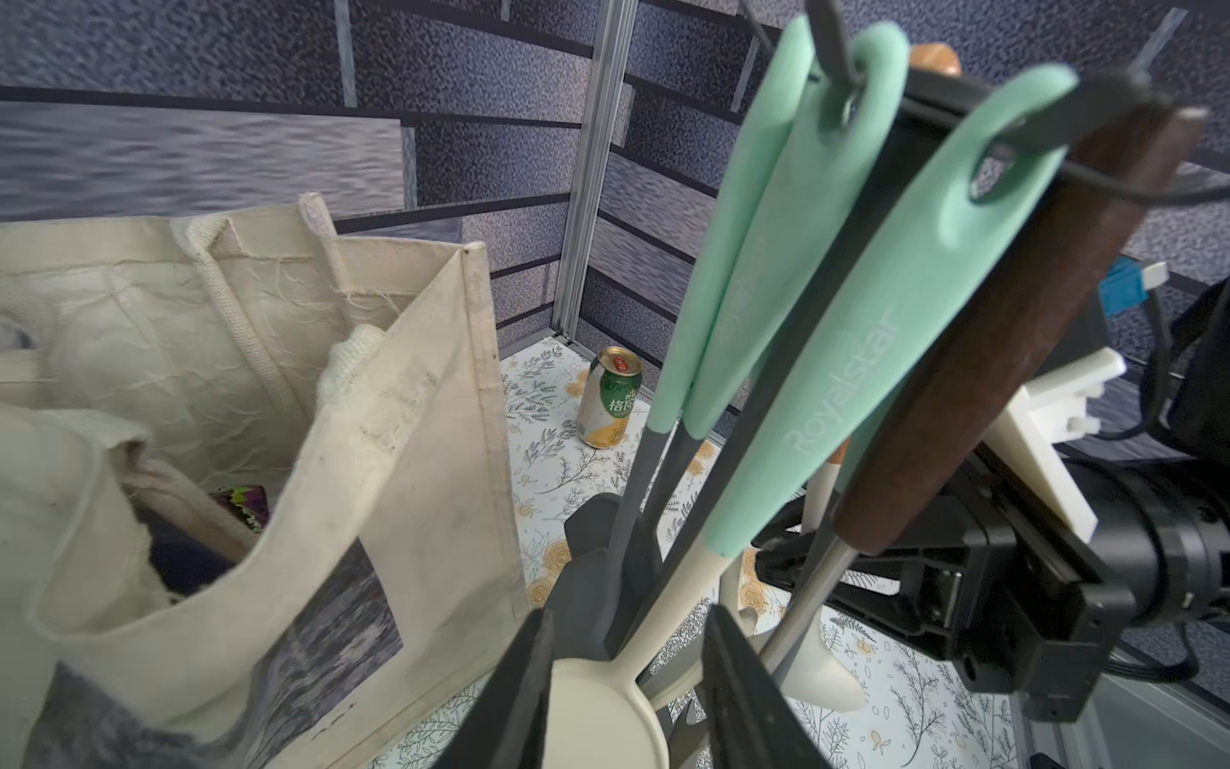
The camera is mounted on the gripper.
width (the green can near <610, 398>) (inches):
2.5
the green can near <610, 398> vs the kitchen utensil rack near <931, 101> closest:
kitchen utensil rack
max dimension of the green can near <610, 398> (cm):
12.4
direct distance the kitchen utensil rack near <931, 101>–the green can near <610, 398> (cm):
43.9
